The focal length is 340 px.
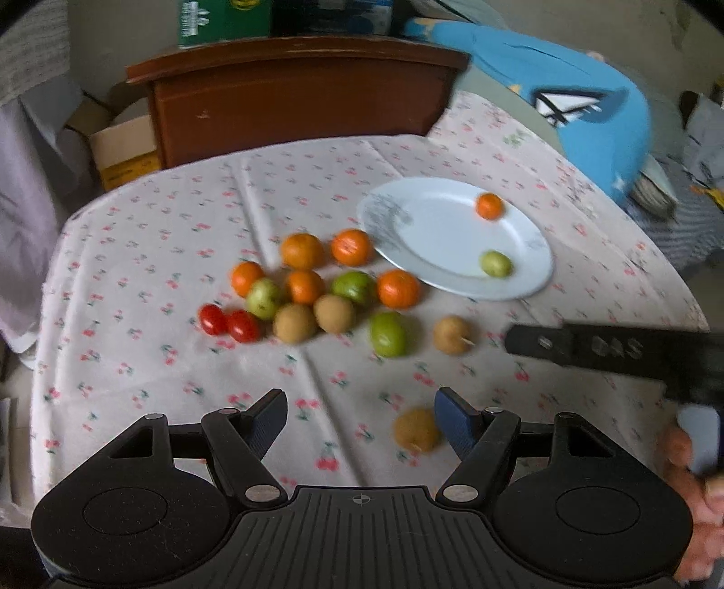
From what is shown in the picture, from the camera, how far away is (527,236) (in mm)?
341

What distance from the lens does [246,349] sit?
228mm

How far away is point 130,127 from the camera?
401 millimetres

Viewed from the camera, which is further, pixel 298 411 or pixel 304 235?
pixel 304 235

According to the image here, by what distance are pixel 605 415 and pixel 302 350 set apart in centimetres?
24.3

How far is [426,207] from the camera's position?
14.34 inches

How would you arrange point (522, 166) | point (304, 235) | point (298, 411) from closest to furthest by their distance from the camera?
point (298, 411) → point (304, 235) → point (522, 166)

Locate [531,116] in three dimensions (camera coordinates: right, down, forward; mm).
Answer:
(224, -260, 352)

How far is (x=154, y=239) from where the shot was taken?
0.978ft

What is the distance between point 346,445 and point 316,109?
1.441 ft

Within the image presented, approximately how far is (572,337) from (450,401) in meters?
0.058

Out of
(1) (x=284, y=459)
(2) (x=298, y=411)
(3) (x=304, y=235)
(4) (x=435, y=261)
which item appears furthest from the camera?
(4) (x=435, y=261)

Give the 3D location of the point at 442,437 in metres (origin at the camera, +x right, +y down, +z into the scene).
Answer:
(0.050, 0.077, 0.196)

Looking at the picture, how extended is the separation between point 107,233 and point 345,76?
14.67 inches

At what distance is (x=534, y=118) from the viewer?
1.142 ft

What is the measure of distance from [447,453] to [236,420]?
0.139m

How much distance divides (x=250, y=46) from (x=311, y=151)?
179 mm

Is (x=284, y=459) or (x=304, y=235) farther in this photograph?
(x=304, y=235)

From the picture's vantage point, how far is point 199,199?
347 mm

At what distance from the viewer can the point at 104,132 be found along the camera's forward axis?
382 millimetres

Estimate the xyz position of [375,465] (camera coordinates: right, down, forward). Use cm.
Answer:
(0.8, 8.9, 18.4)

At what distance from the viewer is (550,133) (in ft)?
1.099
